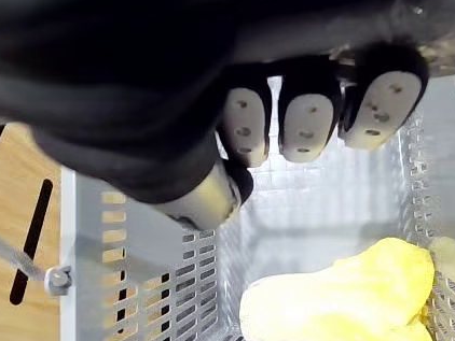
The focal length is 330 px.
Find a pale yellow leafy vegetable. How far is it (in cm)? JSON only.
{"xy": [348, 311], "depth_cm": 26.6}
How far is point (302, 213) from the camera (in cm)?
34.8
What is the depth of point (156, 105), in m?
0.054
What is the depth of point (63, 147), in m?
0.062
